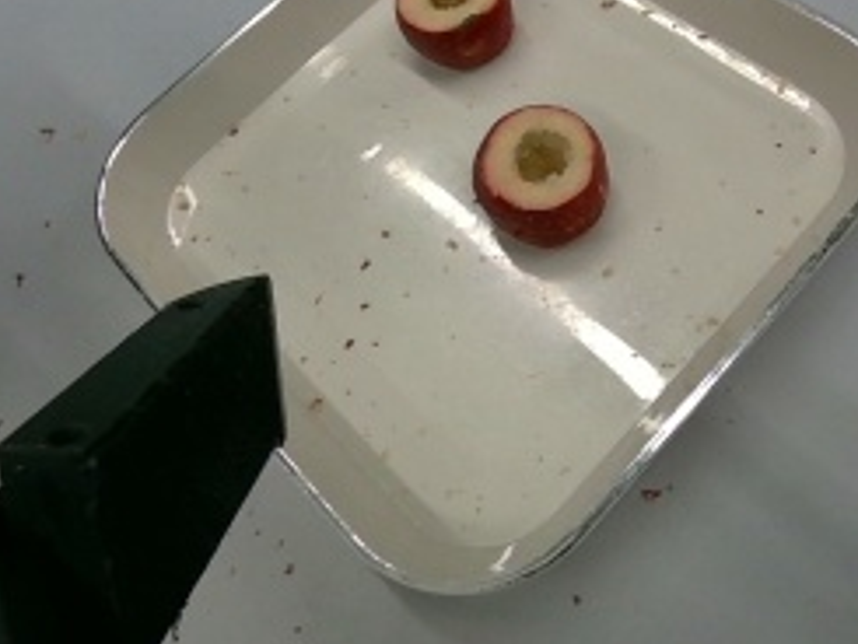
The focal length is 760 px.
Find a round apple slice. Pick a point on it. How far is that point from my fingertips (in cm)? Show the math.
Where the fingertips would meet: at (594, 299), depth ≈ 11.2 cm
Round apple slice: at (537, 159), depth ≈ 17.1 cm
Ahead = object depth − fingertip depth = 17.1 − 11.2 = 5.9 cm
Right of the fingertips ≈ -0.8 cm
Down from the fingertips ≈ -2.8 cm
Total distance = √(ahead² + right² + down²) = √(5.9² + (-0.8)² + (-2.8)²) = 6.6 cm
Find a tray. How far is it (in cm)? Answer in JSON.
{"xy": [502, 369], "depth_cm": 16.8}
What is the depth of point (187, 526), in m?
0.072
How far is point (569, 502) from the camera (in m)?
0.152
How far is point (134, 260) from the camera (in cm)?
18.1
